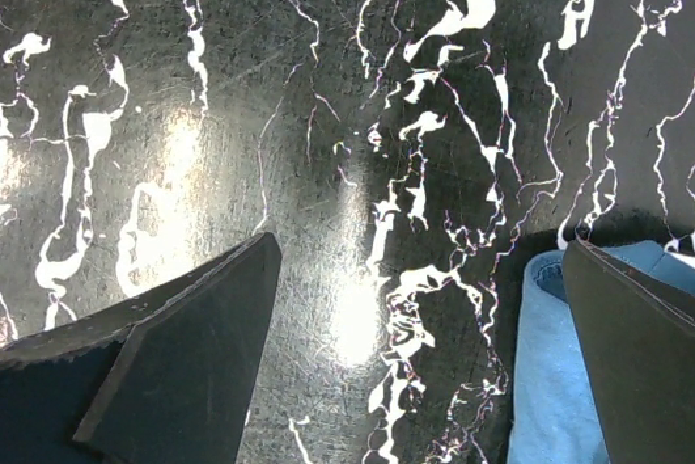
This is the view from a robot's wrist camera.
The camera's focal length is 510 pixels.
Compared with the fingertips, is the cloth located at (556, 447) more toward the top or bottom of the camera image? bottom
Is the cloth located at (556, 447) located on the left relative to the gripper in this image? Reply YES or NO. NO
